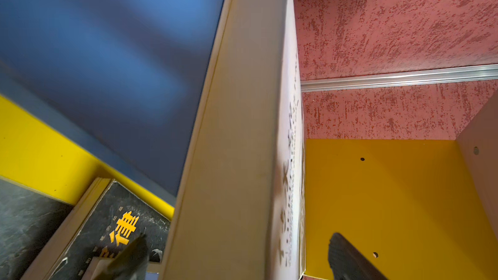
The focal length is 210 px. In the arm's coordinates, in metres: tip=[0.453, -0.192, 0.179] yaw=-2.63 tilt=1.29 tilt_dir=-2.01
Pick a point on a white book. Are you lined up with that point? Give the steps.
White book: at (233, 259)
Going straight down, the gripper lands at: (12, 214)
Gap right in the image ~ -0.021 m (measured parallel to the ground, though from here the point appears right of the landing spot)
Gap up in the image ~ 0.005 m (measured parallel to the ground, though from here the point appears below the landing spot)
Image right, in the arm's axes = (cos(yaw), sin(yaw)) = (cos(-2.63), sin(-2.63)) = (-0.872, -0.490)
Image up, in the arm's axes = (-sin(yaw), cos(yaw)) = (0.490, -0.872)
Move = gap right * image right + gap up * image up = -0.021 * (-0.872, -0.490) + 0.005 * (0.490, -0.872) = (0.021, 0.006) m
New position = tip + move = (0.453, -0.192) + (0.021, 0.006) = (0.474, -0.186) m
Length of the move = sqrt(0.021**2 + 0.006**2) = 0.022 m
Lined up (within 0.02 m)? 0.022 >= 0.02, so no
